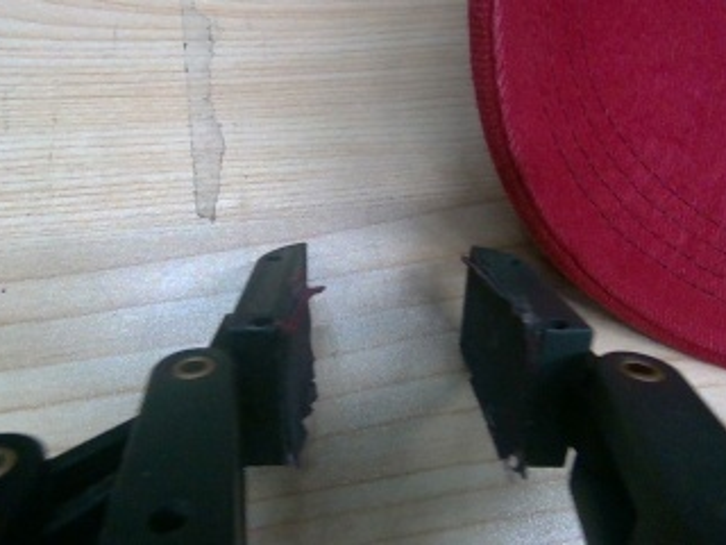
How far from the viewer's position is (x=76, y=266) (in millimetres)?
115

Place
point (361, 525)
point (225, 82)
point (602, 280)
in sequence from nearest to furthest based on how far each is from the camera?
point (361, 525), point (602, 280), point (225, 82)

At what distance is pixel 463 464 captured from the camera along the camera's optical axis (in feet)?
0.34

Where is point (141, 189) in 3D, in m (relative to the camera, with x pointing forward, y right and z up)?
(0.125, -0.058, 0.022)

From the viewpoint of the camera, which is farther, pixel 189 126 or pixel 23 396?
pixel 189 126

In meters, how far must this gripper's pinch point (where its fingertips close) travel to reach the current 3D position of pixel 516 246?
0.04

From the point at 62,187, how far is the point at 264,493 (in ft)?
0.30

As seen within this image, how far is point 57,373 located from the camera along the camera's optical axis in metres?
0.10

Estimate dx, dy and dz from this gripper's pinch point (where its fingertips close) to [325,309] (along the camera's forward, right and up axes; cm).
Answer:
(0.5, -1.4, -0.7)

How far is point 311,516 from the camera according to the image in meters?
0.10

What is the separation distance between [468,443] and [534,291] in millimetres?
41

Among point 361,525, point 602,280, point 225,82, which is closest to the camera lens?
point 361,525

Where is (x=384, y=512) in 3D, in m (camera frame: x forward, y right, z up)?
(0.099, 0.004, -0.048)

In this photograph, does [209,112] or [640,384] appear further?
[209,112]

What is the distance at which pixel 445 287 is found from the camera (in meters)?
0.12

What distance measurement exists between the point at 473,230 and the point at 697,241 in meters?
0.06

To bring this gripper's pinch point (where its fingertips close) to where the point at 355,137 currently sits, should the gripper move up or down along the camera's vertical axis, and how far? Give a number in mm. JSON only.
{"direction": "up", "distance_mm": 39}

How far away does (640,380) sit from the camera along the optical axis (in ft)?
0.22

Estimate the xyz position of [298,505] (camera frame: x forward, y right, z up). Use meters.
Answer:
(0.099, -0.013, -0.047)

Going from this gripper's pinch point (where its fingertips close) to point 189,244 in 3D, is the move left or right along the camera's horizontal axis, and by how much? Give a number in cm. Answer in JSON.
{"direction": "left", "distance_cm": 4.8}

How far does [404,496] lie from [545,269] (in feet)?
0.22

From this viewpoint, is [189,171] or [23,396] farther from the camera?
[189,171]

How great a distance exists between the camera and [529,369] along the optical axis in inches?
2.91

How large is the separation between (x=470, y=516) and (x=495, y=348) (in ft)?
0.13

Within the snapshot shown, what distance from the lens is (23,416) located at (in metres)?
0.10

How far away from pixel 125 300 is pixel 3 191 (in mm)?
48

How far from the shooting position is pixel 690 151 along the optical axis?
0.14 metres
